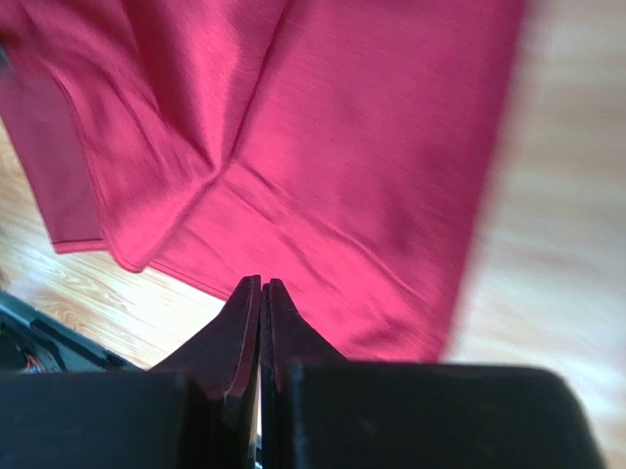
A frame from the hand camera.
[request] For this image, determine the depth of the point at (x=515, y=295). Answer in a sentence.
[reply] The camera sees the point at (x=515, y=295) at a depth of 149mm.
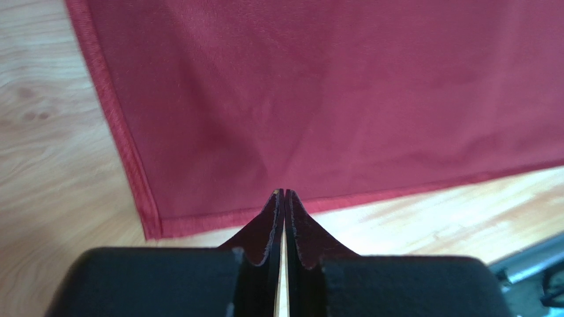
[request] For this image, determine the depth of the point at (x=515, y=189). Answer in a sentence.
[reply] The camera sees the point at (x=515, y=189) at a depth of 248mm.
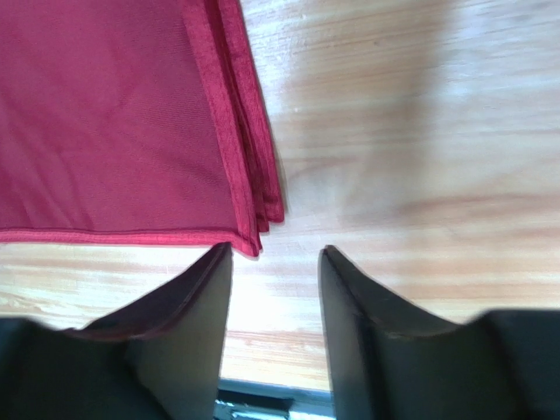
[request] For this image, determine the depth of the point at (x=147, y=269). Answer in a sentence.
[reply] The camera sees the point at (x=147, y=269) at a depth of 222mm.
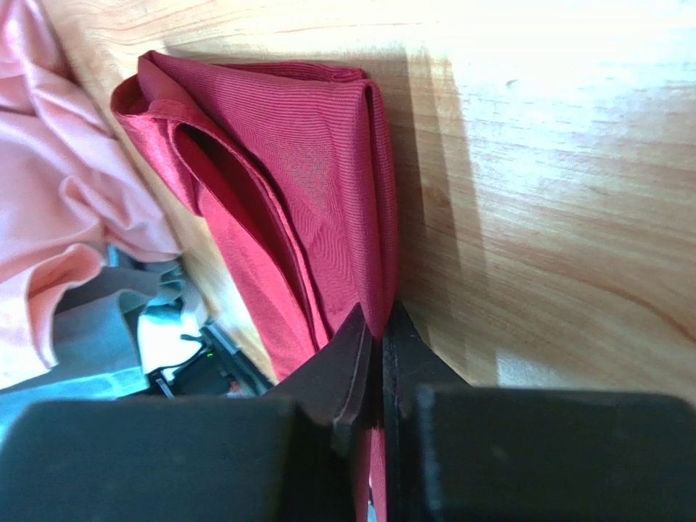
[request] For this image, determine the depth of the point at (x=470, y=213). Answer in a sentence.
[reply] The camera sees the point at (x=470, y=213) at a depth of 98mm.
